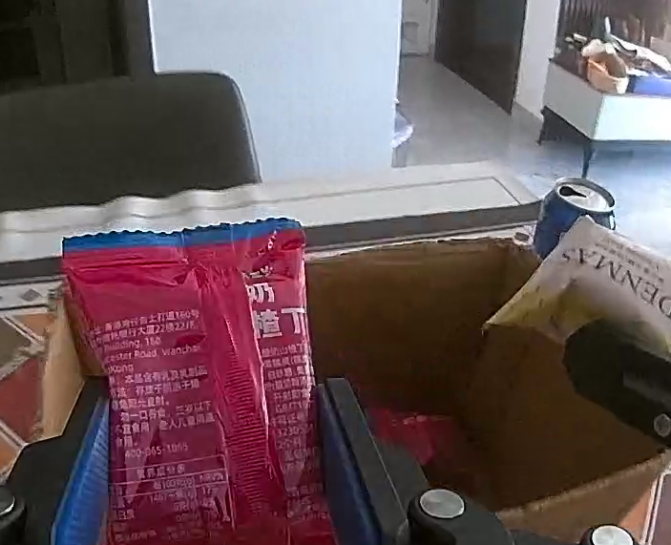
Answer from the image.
**Question:** what is distance of the red snack packet at (201, 408) to the camera
Use inches. Return JSON.
**Answer:** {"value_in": 4.0}

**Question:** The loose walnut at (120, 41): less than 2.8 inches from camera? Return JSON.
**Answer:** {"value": null}

**Question:** Check whether the camera can see an open cardboard box. Return JSON.
**Answer:** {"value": true}

**Question:** Which sits further from the lens, point (204, 262) or point (287, 102)? Return JSON.
**Answer:** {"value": "point (287, 102)"}

